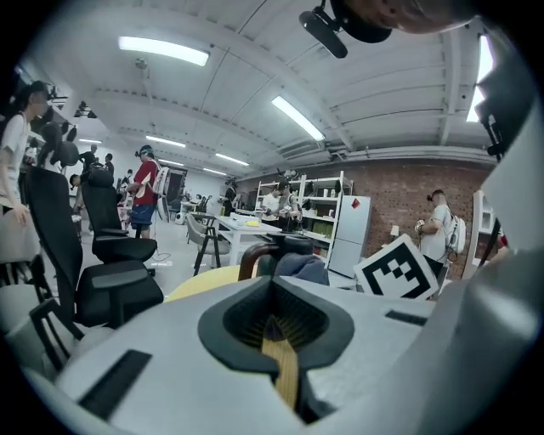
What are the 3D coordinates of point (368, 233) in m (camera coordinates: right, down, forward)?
(2.106, 0.389, 2.361)

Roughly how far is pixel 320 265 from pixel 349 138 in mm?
3267

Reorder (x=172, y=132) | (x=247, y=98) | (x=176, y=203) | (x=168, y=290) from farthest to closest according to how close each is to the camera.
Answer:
(x=176, y=203), (x=172, y=132), (x=247, y=98), (x=168, y=290)

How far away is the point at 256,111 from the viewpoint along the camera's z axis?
2204 mm

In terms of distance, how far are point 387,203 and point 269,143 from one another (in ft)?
10.95

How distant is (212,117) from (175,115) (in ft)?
3.46

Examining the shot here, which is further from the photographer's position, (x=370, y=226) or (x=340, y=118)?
(x=370, y=226)

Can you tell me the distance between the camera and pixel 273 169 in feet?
16.55

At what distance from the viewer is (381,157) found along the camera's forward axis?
2065 millimetres

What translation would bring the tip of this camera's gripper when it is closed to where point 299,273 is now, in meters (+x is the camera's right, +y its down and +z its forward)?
(0.035, 0.032, 0.068)

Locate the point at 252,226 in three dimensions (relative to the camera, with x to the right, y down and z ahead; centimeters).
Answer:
(-18.4, 11.9, 134.5)

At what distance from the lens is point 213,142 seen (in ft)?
12.49

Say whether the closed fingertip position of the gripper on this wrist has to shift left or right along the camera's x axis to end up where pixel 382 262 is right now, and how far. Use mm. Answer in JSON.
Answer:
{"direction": "right", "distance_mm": 104}

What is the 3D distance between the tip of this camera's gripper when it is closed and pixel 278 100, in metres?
2.13

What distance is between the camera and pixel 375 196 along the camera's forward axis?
2.33 meters

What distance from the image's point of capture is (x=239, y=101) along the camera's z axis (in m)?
1.94

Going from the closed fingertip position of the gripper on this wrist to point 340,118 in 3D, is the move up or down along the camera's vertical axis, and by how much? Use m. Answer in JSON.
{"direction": "up", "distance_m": 1.882}

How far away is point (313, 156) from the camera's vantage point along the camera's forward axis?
3.23m

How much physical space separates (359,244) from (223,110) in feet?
12.49

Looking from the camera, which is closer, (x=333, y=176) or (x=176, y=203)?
(x=333, y=176)

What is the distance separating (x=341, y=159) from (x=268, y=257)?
3325mm

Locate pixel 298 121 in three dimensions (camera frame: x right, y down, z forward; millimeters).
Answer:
(468, -1547, 1813)

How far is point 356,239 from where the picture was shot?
2058mm

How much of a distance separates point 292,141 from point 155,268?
3827 millimetres

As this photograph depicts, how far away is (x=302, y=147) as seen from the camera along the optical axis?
304.5 cm

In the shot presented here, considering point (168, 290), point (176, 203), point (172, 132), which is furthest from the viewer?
point (176, 203)
